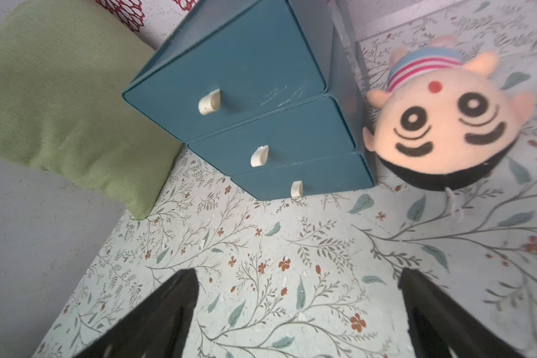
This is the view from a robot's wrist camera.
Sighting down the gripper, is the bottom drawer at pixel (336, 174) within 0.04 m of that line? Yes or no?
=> no
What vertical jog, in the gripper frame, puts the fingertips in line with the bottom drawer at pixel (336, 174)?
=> down: 0.043 m
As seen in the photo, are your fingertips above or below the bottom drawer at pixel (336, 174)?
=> below
